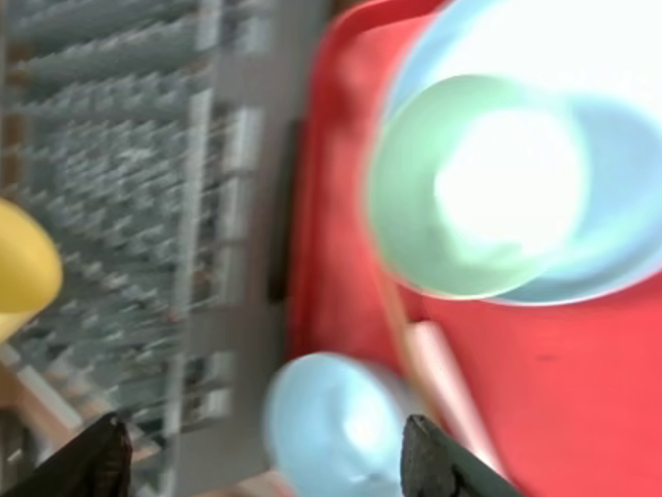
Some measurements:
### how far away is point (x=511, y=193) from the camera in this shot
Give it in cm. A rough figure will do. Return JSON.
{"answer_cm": 31}

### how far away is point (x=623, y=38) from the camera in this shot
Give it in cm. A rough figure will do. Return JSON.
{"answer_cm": 27}

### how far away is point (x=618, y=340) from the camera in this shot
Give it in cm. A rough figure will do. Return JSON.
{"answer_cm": 28}

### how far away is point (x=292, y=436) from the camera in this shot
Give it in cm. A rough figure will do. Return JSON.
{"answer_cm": 39}

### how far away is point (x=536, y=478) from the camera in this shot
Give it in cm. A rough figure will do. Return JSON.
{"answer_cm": 31}

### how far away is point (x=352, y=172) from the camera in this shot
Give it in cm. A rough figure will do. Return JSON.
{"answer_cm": 39}

